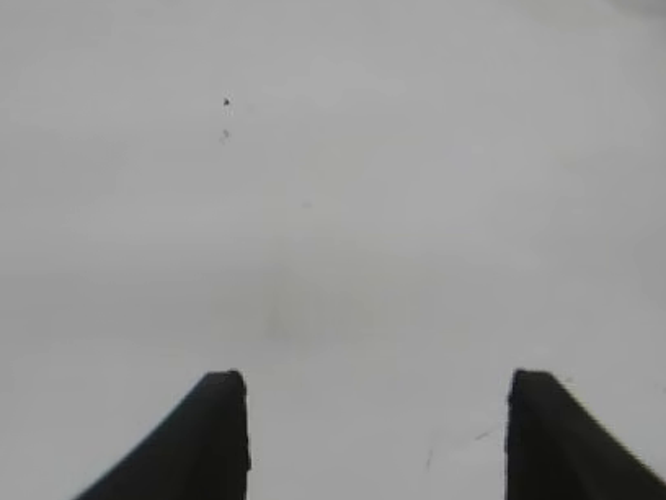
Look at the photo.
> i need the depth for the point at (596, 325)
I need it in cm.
36.0
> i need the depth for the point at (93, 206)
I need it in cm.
40.2
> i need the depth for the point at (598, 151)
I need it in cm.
39.7
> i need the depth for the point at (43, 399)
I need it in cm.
36.4
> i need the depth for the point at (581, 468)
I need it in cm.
9.2
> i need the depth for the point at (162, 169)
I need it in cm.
40.9
